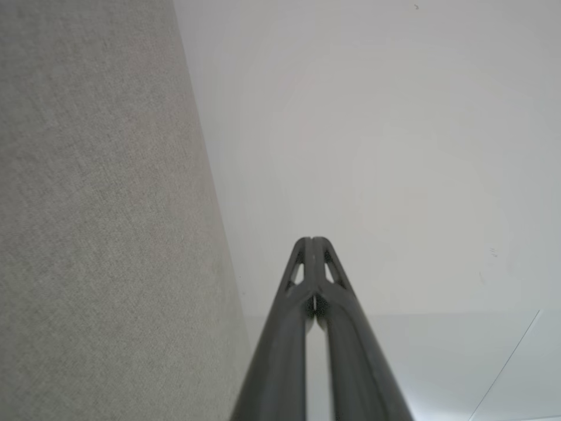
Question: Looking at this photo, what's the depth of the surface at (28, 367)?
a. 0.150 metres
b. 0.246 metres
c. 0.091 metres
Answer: a.

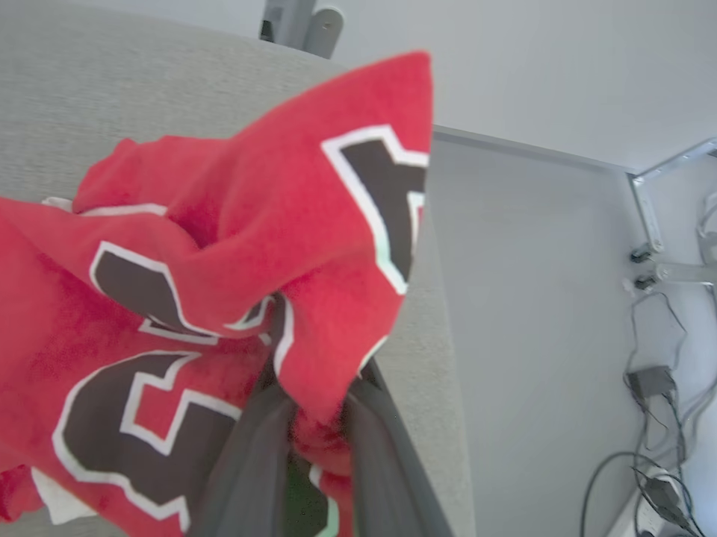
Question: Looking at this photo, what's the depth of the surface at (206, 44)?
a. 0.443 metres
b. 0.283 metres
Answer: b.

